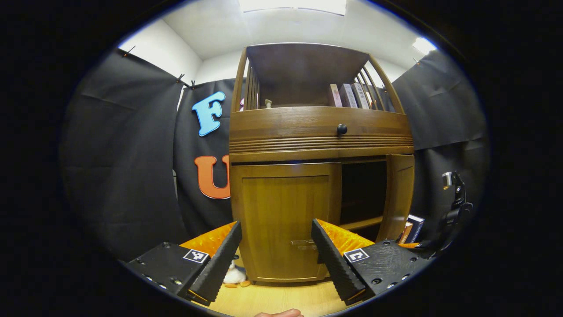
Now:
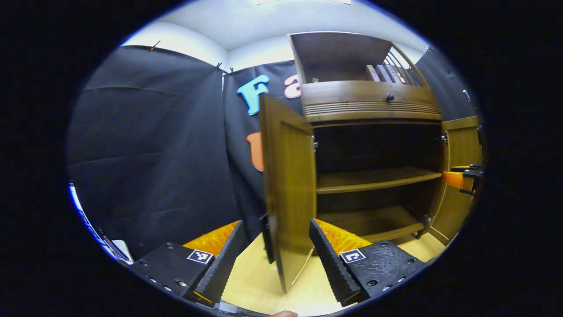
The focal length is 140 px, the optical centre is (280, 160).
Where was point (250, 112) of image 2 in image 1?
[200, 133]
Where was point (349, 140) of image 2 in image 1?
hidden
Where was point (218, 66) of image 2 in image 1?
[180, 78]
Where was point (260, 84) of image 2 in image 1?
[215, 102]
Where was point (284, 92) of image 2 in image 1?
hidden
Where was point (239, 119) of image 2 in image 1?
[189, 139]
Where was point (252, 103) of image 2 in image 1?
[204, 123]
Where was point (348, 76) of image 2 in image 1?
[310, 96]
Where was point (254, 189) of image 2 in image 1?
[200, 213]
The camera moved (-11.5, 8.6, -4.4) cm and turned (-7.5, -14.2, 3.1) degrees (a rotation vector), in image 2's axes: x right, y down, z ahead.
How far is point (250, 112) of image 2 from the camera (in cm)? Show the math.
In image 1: (200, 133)
Lens distortion: too large to triangulate
Depth by eye ≈ 90.9 cm
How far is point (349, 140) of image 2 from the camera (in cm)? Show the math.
In image 1: hidden, so can't triangulate
Depth by eye ≈ 61.3 cm
